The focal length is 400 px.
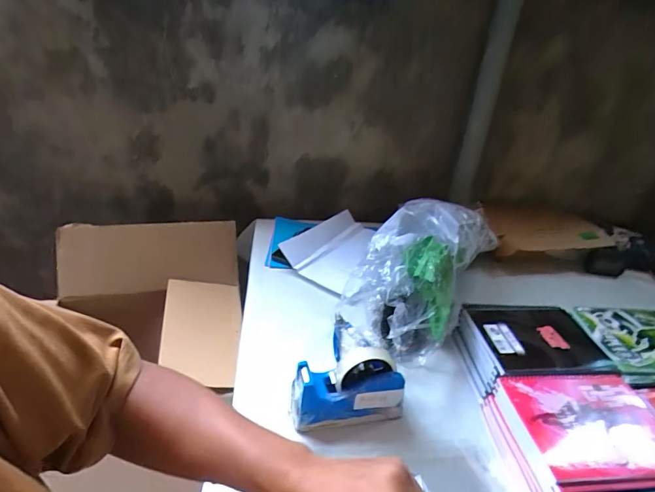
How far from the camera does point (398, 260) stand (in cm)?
72.7

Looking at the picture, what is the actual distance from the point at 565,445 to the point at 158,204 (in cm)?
108.3

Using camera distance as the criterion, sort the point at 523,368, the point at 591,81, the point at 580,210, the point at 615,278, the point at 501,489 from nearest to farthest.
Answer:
the point at 501,489 → the point at 523,368 → the point at 615,278 → the point at 591,81 → the point at 580,210

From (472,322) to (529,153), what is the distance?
74.4 cm

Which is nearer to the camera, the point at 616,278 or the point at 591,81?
the point at 616,278

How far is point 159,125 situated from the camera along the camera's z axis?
1019mm

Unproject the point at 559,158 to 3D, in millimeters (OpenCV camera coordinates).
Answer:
(720, -272, 1236)

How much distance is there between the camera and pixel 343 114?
3.509 feet

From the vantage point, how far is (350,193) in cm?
122.2

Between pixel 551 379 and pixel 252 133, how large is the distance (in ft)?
2.86

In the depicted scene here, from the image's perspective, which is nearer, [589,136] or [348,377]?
[348,377]

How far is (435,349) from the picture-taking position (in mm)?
708

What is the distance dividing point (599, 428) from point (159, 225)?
92.2 centimetres

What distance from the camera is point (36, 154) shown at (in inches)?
42.02

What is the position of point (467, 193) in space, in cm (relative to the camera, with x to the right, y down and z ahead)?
(43.9, -16.3, 124.8)

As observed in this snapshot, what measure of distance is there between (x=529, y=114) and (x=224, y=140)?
0.86m

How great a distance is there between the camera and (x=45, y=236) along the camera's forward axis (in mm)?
1137

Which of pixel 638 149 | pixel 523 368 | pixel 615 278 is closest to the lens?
pixel 523 368

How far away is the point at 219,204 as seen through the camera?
114.7cm

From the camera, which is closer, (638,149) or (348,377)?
(348,377)

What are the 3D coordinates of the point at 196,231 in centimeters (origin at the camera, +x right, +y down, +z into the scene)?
(-31.7, -3.6, 96.4)

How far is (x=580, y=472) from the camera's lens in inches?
18.89

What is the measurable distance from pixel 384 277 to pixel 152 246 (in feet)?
2.02
